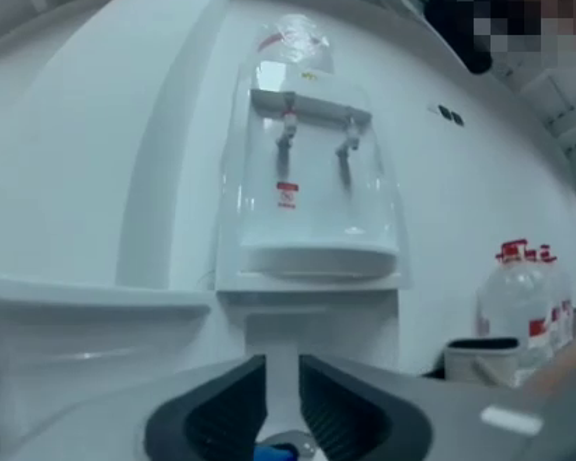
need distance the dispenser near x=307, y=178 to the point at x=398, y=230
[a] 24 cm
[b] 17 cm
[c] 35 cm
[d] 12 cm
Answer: b
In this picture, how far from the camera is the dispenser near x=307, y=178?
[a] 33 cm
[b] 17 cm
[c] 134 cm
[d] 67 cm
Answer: a
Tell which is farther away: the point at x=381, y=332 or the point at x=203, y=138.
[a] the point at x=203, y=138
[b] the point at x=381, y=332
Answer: a
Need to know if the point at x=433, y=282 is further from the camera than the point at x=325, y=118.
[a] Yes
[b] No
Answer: a
